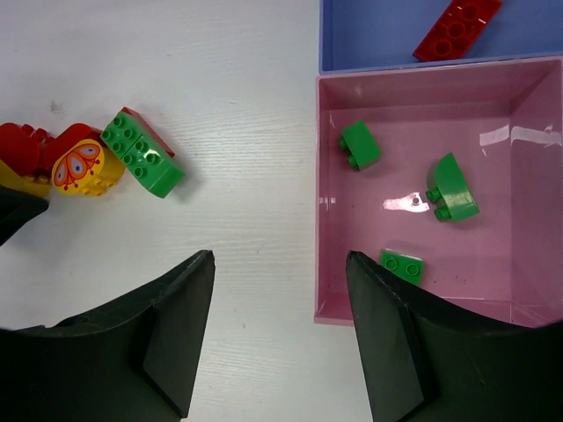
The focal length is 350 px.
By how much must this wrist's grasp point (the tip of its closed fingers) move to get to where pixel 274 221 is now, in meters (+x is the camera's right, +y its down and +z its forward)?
(-0.003, -0.011, 0.161)

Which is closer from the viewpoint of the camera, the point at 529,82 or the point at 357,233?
the point at 529,82

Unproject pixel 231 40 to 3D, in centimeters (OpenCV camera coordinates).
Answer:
(-4.4, -16.0, 32.5)

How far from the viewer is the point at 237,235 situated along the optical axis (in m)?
0.32

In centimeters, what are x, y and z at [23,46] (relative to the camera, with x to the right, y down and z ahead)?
(-28.3, -18.2, 38.1)

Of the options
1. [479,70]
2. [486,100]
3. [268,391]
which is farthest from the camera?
[268,391]

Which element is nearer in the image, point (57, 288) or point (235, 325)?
point (235, 325)

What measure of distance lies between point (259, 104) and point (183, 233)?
14.0 cm

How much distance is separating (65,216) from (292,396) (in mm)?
289

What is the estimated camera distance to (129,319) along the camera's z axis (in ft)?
0.25

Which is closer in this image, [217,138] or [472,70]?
[472,70]

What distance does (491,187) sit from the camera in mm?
269

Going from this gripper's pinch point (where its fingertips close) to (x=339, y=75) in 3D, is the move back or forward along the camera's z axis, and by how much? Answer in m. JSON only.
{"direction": "forward", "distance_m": 0.080}

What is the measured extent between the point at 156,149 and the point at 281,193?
116 mm

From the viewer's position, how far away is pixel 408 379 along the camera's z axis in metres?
0.08

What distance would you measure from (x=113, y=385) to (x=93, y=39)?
0.40 meters

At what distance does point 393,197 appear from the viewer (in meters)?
0.28

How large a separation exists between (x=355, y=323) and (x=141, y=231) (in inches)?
10.51

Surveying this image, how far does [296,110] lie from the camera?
1.013 feet

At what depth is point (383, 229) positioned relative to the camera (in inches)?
11.29

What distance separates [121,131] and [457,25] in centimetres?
28.7

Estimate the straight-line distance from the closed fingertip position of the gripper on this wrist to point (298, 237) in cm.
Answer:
15.7

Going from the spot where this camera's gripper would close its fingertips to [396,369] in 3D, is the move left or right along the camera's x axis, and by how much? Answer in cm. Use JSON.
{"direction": "right", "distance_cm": 2.9}

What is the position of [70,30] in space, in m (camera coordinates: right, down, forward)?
(-0.222, -0.192, 0.367)

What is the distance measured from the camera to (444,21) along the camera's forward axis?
26.3 centimetres

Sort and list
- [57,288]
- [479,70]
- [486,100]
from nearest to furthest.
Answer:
[479,70]
[486,100]
[57,288]

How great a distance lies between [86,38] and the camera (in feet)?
1.19
